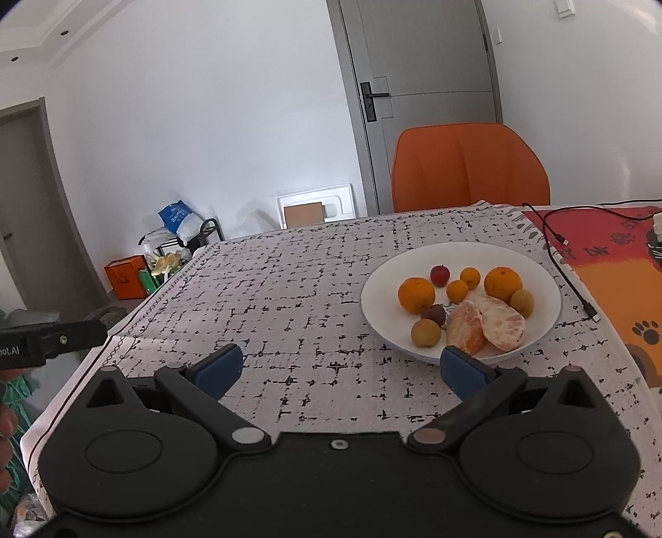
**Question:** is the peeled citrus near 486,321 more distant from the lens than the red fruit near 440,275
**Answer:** no

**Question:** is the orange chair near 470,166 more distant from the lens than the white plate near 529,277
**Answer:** yes

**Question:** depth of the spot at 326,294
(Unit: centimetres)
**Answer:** I'd say 39.6 centimetres.

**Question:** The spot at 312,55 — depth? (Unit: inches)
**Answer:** It's 56.1 inches away.

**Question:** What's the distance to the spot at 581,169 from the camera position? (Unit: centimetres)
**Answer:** Close to 83.4 centimetres.

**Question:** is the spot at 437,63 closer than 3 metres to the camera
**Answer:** yes

